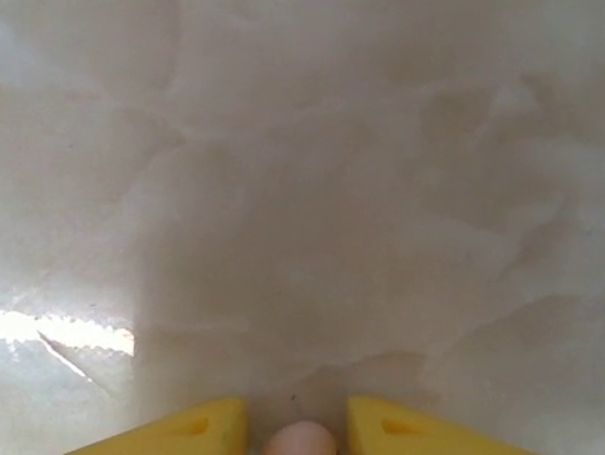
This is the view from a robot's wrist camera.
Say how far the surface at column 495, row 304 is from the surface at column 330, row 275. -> Just about 2.5 centimetres.
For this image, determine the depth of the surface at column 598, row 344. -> It's roughly 9.0 centimetres from the lens.
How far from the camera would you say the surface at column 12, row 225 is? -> Estimated at 8.5 centimetres.
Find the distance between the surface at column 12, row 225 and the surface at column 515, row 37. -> roughly 7.5 centimetres
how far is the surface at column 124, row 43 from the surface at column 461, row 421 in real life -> approx 7.6 centimetres
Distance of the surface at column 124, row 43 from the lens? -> About 7.7 centimetres.
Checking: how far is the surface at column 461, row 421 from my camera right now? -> Its depth is about 9.5 centimetres.
